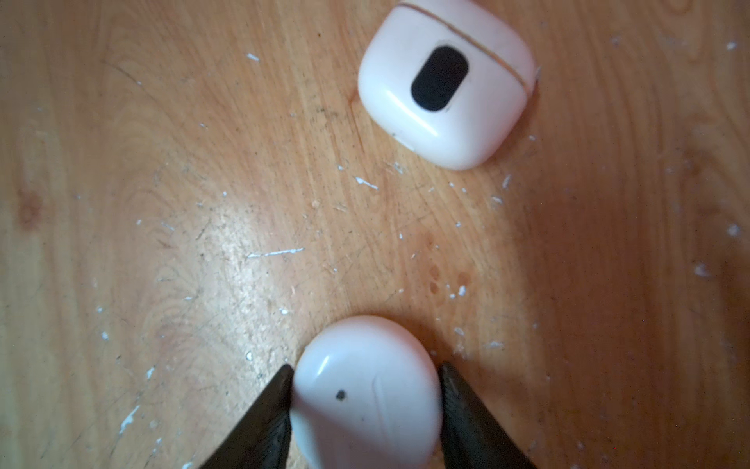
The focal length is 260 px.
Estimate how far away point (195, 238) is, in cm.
10.5
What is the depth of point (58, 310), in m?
0.107
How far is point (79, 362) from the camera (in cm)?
10.6
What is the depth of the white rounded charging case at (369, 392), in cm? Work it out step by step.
Physical span: about 4.6 cm
Opposite edges: (292, 392), (440, 392)
Apparent span = 440 - 292 = 148 px
Distance = focal length * physical span / apparent span = 260 * 4.6 / 148 = 8.1 cm
